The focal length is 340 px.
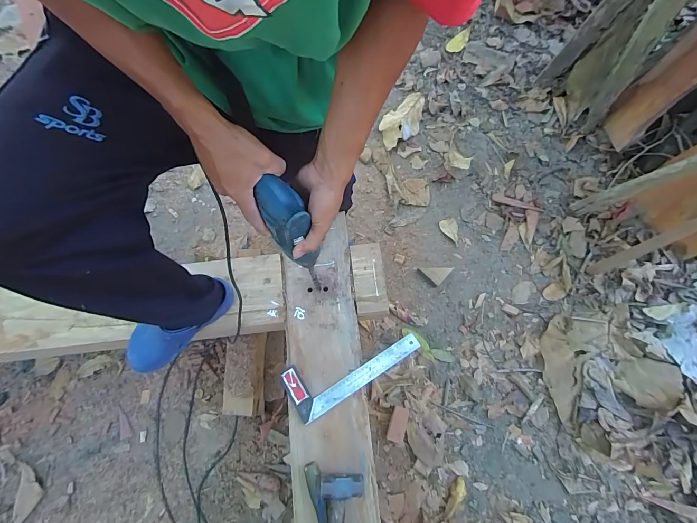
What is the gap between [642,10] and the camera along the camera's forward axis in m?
1.12

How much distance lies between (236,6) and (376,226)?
3.450ft

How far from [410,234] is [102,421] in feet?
3.80

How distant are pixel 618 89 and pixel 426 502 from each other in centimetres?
151.5

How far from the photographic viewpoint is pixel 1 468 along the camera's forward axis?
0.99m

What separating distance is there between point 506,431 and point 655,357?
0.50m

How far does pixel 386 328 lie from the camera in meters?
1.14

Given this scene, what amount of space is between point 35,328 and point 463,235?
1253mm

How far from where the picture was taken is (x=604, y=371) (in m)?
1.04

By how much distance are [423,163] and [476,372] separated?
0.79m

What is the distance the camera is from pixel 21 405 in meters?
1.05

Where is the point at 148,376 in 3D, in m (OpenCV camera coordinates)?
(-0.638, 0.366, 1.092)

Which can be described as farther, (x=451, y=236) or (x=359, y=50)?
(x=451, y=236)

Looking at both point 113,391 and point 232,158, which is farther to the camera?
point 113,391

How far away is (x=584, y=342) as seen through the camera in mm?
1090

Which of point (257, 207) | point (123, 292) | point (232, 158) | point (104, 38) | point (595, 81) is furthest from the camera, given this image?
point (595, 81)

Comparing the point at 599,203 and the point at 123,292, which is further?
the point at 599,203

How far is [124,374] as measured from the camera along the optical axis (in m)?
1.10

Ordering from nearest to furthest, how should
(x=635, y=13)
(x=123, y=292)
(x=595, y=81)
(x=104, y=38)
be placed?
(x=104, y=38) < (x=123, y=292) < (x=635, y=13) < (x=595, y=81)

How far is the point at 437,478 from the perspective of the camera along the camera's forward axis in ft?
3.26

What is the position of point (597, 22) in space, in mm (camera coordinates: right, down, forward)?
(875, -840, 1205)

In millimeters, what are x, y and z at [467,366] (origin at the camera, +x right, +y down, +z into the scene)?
(380, 338, 1099)

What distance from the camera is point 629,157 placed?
48.94 inches
